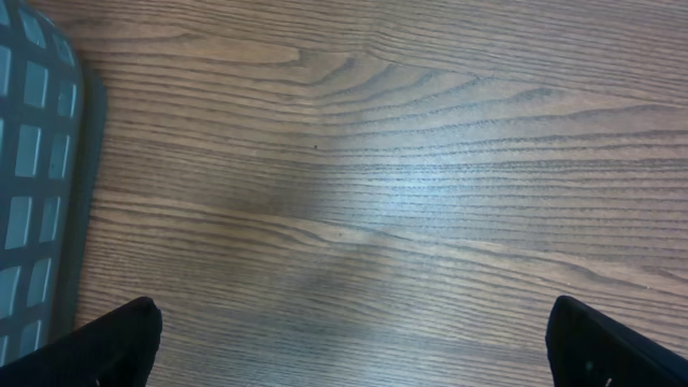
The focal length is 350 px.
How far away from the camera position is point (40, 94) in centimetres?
17.8

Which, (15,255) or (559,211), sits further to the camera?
(559,211)

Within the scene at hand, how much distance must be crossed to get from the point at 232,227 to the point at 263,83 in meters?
0.11

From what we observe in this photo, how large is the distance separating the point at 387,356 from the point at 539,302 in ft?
0.38

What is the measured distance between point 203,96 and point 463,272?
0.743ft

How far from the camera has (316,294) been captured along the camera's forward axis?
24.9 cm

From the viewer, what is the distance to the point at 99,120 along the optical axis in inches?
9.61

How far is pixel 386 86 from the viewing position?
25.2cm

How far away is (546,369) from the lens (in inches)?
9.82

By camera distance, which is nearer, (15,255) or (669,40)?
(15,255)

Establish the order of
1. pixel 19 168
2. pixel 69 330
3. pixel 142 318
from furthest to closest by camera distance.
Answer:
pixel 69 330 → pixel 19 168 → pixel 142 318

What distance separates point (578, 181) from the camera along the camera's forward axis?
0.25 m

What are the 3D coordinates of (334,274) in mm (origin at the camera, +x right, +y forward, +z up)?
(-8, 250, -57)

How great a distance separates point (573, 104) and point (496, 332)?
0.17 m

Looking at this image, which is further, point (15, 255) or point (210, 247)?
point (210, 247)

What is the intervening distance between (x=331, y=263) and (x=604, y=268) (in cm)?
19.8

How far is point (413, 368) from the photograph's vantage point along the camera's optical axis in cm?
24.9

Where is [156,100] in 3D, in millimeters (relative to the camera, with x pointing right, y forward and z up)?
(-137, 251, 68)

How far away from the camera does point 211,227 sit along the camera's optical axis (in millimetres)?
249

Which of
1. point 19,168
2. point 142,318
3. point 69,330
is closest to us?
point 142,318

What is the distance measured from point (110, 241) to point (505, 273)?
0.29 meters

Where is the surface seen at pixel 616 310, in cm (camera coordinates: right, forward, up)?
(19.7, 25.1, -8.4)

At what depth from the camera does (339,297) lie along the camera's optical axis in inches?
9.81
